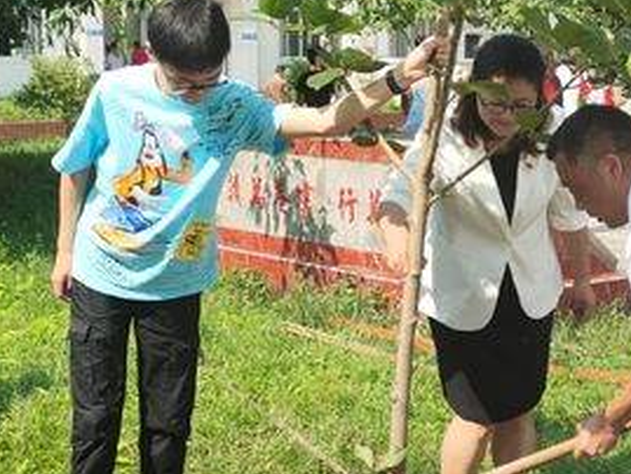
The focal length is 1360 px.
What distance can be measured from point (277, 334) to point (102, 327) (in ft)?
9.34

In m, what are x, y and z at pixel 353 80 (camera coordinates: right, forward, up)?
(0.09, 3.17, 0.36)

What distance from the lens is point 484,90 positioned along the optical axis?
9.36ft

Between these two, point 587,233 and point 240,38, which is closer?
point 587,233

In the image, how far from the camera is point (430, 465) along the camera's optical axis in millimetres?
4272

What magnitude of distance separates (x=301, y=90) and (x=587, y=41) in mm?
841

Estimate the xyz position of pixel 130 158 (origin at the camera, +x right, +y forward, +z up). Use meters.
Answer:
(-0.43, 3.21, 0.18)

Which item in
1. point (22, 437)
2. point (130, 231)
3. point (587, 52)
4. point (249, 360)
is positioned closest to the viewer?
point (587, 52)

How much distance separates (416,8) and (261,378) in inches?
88.7

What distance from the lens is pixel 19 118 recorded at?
1823 cm

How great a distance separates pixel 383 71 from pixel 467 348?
32.9 inches

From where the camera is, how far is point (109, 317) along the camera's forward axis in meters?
3.24

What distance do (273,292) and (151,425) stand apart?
3.68m

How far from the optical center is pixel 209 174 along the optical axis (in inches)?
127

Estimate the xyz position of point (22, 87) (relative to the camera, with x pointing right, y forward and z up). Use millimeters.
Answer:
(-4602, 21688, 2350)

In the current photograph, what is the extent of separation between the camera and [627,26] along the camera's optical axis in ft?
9.34

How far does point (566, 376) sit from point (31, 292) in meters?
2.85

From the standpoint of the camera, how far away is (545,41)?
2.71m

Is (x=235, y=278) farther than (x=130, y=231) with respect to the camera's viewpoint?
Yes

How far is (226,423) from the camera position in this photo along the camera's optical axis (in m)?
4.65

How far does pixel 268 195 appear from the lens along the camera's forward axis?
7141mm

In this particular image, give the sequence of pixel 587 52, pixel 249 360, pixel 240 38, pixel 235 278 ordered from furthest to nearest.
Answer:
1. pixel 240 38
2. pixel 235 278
3. pixel 249 360
4. pixel 587 52
